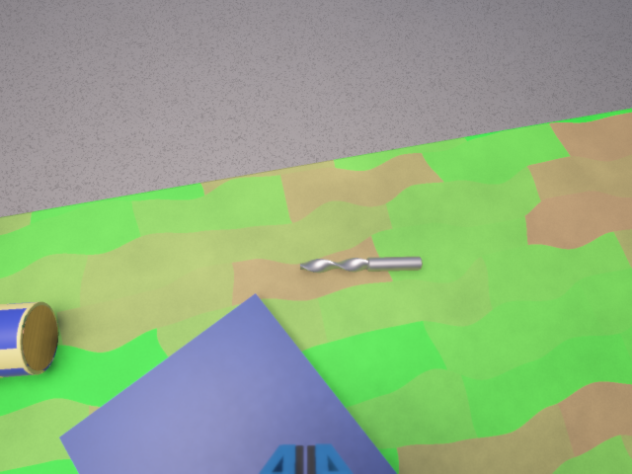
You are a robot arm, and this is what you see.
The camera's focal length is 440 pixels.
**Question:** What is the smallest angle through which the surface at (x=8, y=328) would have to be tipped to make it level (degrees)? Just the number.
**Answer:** 3

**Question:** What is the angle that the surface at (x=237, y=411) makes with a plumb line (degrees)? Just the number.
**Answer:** 90

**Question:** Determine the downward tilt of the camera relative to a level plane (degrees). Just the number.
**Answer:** 65

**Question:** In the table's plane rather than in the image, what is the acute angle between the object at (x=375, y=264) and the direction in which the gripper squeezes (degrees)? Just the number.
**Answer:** 2

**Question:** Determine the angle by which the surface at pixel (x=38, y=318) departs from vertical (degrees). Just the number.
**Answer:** 0

